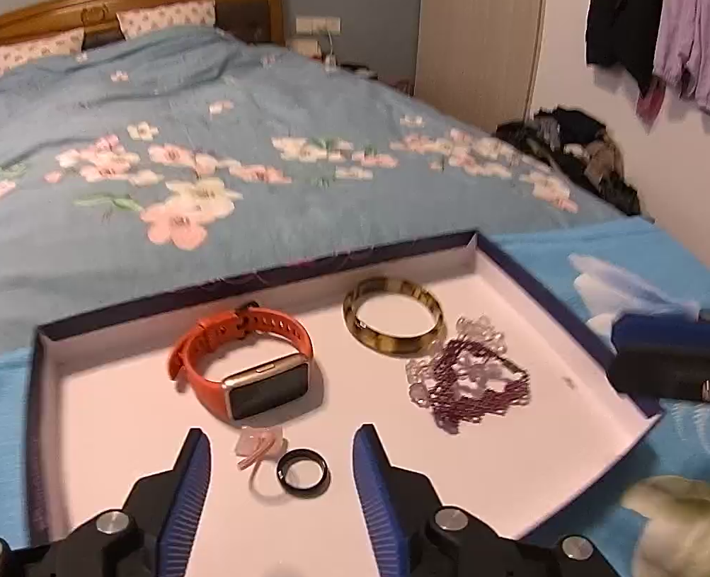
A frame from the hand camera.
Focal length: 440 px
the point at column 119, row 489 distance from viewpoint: 15.6 centimetres
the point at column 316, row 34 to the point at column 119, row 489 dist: 242.2 centimetres
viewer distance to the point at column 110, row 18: 146.6 centimetres
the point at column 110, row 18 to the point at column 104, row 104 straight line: 105.2 centimetres
